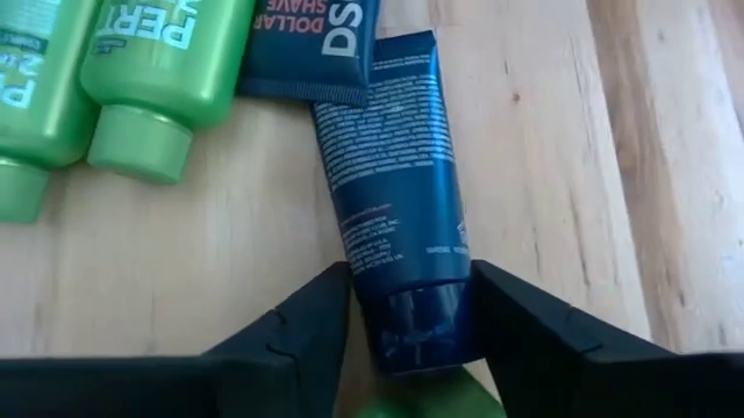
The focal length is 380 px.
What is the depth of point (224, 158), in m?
0.117
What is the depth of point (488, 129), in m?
0.122
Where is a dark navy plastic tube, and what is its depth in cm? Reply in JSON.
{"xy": [384, 141], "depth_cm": 10.1}
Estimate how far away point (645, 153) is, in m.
0.122
